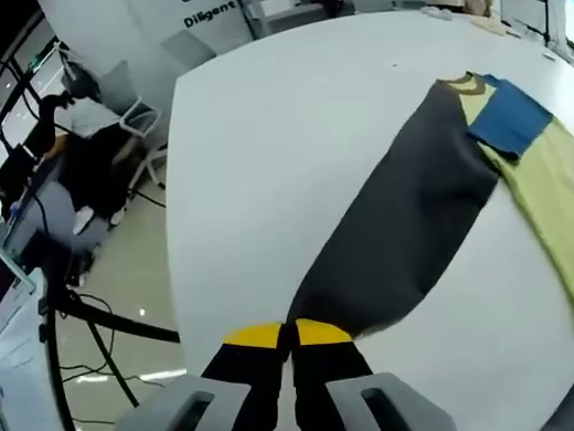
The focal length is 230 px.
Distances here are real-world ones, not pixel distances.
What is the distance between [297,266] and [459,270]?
5.50 inches

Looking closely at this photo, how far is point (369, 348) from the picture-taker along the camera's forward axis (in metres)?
0.127

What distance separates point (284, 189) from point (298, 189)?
1.6 cm

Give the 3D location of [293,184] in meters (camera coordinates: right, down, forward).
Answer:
(0.007, -0.035, 0.256)

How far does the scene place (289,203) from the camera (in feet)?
0.776

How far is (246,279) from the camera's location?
179 mm

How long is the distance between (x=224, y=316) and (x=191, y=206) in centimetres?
14.8

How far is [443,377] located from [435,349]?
0.072 feet

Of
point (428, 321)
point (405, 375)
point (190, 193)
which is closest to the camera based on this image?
point (405, 375)

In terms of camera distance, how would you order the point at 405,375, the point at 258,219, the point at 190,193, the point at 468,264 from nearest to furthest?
the point at 405,375 < the point at 468,264 < the point at 258,219 < the point at 190,193

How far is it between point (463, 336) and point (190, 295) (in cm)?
21.3

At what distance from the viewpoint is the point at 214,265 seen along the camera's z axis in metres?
0.192

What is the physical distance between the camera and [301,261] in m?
0.185

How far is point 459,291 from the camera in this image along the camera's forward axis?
140 millimetres

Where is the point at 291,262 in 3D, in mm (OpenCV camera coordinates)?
(4, 38, 185)

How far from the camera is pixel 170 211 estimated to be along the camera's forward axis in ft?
0.840

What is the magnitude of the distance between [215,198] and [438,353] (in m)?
0.263

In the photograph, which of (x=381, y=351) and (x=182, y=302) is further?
(x=182, y=302)

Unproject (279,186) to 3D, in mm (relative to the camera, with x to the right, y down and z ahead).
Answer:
(-8, -32, 257)

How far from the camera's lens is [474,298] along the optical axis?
0.131 metres

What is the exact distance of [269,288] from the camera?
0.558ft

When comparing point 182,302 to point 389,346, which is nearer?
point 389,346

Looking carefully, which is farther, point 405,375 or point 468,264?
point 468,264
